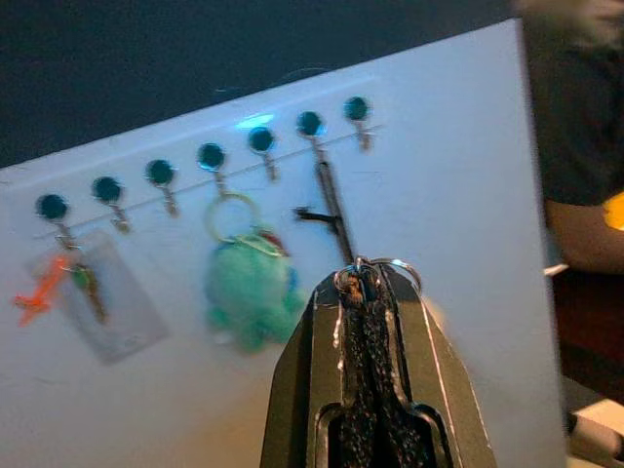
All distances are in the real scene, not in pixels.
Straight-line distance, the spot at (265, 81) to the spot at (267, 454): 29 centimetres.
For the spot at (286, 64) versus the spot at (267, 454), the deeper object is the spot at (286, 64).
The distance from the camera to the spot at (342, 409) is 7 centimetres.
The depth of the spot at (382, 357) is 7 centimetres.
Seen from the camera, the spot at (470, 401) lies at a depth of 6 centimetres.
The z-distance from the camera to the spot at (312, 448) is 6 centimetres.
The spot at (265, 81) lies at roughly 31 centimetres from the camera.
